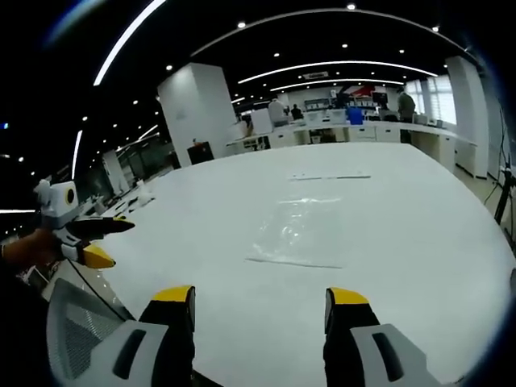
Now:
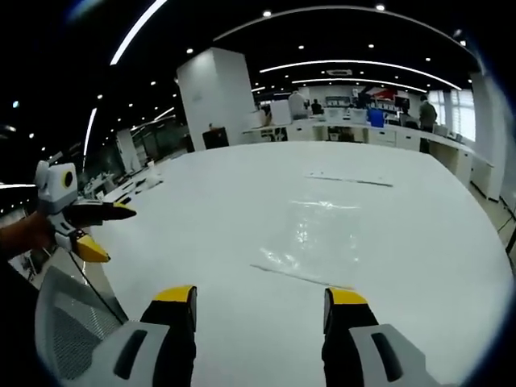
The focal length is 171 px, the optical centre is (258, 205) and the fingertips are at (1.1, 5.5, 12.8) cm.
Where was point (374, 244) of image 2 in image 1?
[357, 230]
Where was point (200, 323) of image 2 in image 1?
[198, 324]
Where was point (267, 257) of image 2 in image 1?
[259, 251]
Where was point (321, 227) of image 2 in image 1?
[306, 222]
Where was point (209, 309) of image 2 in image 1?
[208, 310]
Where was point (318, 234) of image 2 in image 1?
[303, 228]
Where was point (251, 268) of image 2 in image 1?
[246, 261]
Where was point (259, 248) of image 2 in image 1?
[251, 245]
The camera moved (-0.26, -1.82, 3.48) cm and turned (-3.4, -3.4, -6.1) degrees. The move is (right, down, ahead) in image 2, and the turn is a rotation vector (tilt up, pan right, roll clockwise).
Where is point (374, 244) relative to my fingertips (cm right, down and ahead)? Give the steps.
Match in image 1: (357, 230)
Lens distortion: too large to triangulate
Estimated depth ≈ 24.5 cm
Right of the camera ≈ 20.4 cm
Down from the camera ≈ 6.9 cm
Offset = (right, down, depth) - fingertips = (20.4, 6.9, 24.5) - (1.1, 5.5, 12.8) = (19.3, 1.4, 11.7) cm
Between the fingers? no
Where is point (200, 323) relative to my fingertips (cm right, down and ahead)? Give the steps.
Match in image 1: (198, 324)
Lens distortion: too large to triangulate
Estimated depth ≈ 18.2 cm
Right of the camera ≈ -8.0 cm
Down from the camera ≈ 16.1 cm
Offset = (right, down, depth) - fingertips = (-8.0, 16.1, 18.2) - (1.1, 5.5, 12.8) = (-9.1, 10.6, 5.4) cm
Between the fingers? no
